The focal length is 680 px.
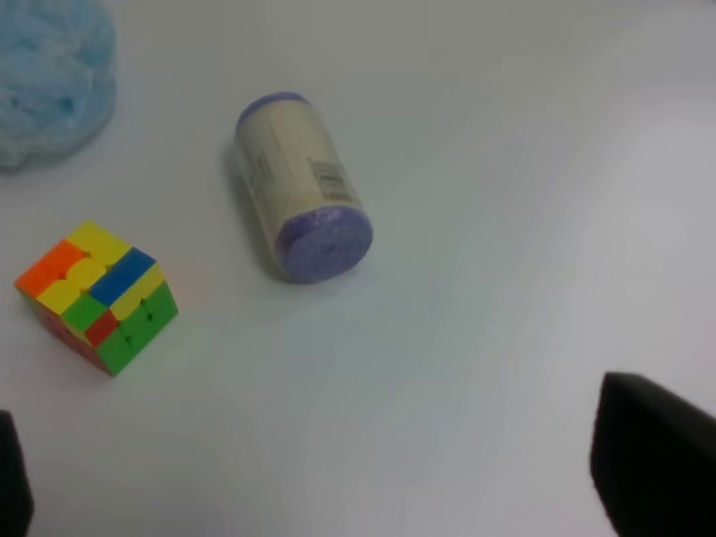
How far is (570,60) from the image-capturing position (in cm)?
58.0

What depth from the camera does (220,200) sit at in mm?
490

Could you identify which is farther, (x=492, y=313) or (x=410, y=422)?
(x=492, y=313)

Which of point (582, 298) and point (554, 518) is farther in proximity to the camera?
point (582, 298)

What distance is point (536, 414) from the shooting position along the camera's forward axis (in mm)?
400

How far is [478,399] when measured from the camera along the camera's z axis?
15.93 inches

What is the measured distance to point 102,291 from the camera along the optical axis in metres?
0.379

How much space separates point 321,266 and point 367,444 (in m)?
0.115

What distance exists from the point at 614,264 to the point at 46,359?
36.6 cm

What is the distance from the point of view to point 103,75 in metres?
0.493

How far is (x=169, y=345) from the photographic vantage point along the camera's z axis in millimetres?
424

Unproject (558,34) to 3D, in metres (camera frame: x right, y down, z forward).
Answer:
(0.168, -0.216, 0.600)

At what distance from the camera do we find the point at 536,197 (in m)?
0.495

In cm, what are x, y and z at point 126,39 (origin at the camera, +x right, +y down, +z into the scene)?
(-20.2, -20.7, 59.0)

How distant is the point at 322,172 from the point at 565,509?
23.7cm

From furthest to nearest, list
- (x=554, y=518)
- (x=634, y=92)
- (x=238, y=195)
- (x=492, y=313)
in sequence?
(x=634, y=92) > (x=238, y=195) > (x=492, y=313) > (x=554, y=518)

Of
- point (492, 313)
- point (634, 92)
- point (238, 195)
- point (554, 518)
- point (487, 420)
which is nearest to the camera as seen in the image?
point (554, 518)

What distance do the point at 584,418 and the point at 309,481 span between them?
16.1 cm

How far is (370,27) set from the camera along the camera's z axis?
0.604 metres

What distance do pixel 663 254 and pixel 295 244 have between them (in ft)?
0.818

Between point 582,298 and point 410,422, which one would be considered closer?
point 410,422

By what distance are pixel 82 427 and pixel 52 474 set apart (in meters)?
0.029

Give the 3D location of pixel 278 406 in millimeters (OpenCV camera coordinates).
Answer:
(-51, 72, 401)
